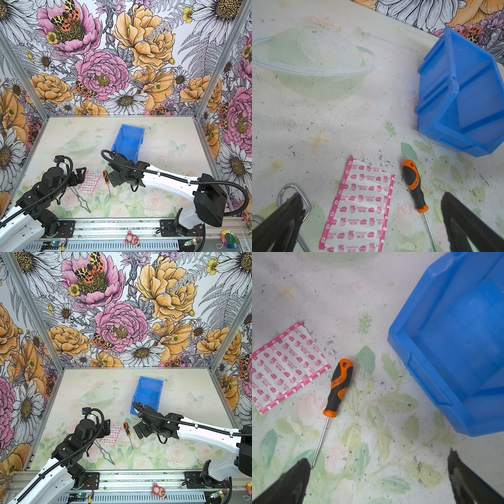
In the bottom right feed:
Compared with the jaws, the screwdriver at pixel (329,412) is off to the left.
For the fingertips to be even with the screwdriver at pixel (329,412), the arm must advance 9.6cm.
